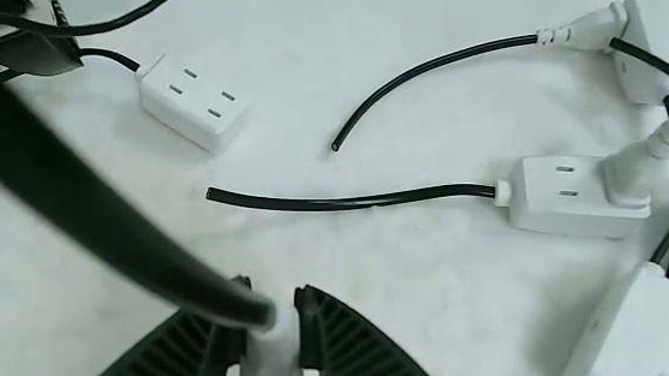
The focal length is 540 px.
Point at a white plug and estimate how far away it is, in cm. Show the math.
Location: (270, 374)
Endpoints: (245, 356), (298, 356)
Apparent size = 298 − 245 = 53 px
Physical size ≈ 1.2 cm
Depth = focal length × physical size ÷ apparent size = 540 × 1.2 ÷ 53 = 12.2 cm
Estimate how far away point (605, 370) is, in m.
0.182
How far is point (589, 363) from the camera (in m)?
0.187
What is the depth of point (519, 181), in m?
0.235
